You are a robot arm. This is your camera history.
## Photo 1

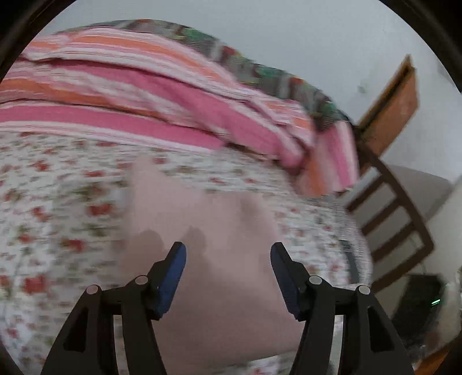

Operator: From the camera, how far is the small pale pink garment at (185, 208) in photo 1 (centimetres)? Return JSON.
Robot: {"result_cm": 28.4}
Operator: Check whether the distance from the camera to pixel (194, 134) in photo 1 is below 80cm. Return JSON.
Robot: {"result": true}
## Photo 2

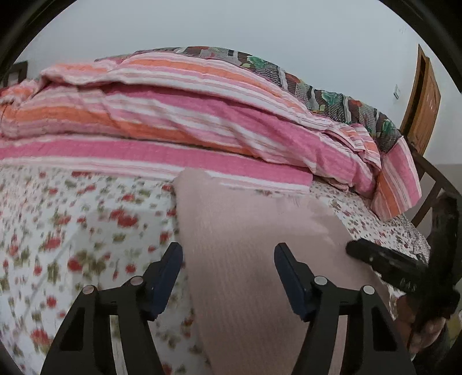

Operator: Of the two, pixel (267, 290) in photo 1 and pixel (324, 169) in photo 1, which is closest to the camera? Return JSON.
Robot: {"result": "pixel (267, 290) in photo 1"}
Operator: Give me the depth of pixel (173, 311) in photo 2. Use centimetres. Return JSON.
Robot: {"result_cm": 12.6}
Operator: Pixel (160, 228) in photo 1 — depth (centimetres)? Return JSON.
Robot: {"result_cm": 23.3}
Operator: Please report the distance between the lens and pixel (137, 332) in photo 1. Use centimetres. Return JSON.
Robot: {"result_cm": 4.5}
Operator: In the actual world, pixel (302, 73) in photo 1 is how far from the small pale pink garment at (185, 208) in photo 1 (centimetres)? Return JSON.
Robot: {"result_cm": 76.5}
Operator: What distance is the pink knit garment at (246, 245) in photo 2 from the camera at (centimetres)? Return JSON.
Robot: {"result_cm": 15.7}
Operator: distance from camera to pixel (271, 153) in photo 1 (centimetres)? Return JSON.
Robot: {"result_cm": 55.7}
